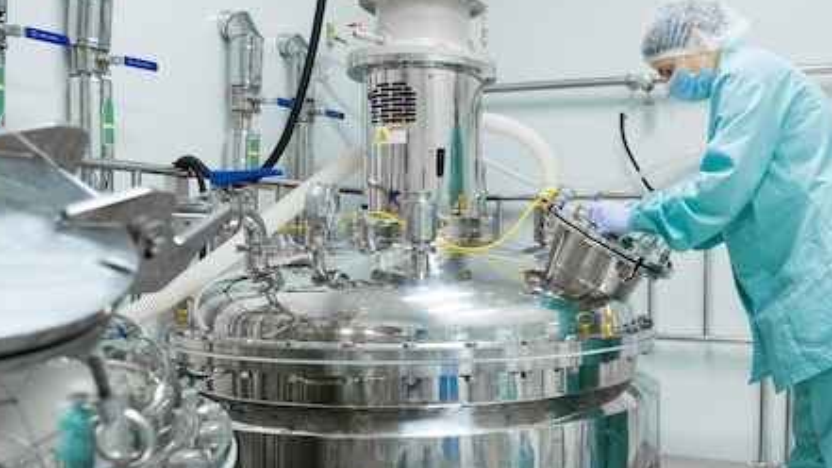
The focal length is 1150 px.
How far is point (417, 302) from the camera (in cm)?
260.3
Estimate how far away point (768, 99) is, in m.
2.892
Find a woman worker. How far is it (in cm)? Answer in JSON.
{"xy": [797, 316], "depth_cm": 289.8}
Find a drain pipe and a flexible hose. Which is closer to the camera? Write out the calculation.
Drain pipe: pixel (242, 85), depth: about 384.9 cm
Flexible hose: pixel (234, 244), depth: about 302.6 cm
Depths: 302.6 < 384.9
Closer to the camera: flexible hose
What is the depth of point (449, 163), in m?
3.150
